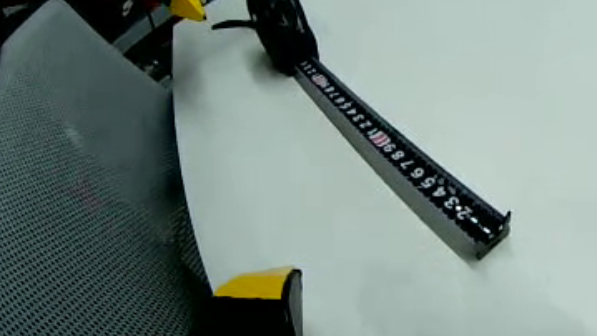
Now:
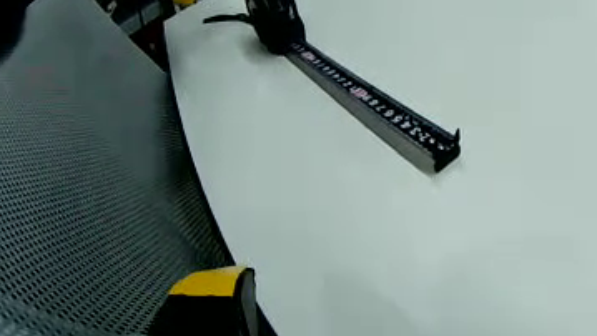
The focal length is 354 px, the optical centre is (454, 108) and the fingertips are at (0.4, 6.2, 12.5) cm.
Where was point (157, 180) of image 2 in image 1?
[151, 219]
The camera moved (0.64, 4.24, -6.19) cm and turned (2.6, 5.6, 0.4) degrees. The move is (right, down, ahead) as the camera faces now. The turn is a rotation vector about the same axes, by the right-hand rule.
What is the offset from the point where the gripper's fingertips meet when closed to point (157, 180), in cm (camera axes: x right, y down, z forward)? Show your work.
In image 1: (151, 219)
Lens distortion: too large to triangulate
Estimated depth ≈ 20.7 cm
Right of the camera ≈ -24.1 cm
Down from the camera ≈ 5.8 cm
Offset = (right, down, depth) - fingertips = (-24.1, 5.8, 20.7) - (0.4, 6.2, 12.5) = (-24.5, -0.4, 8.2) cm
Between the fingers? no
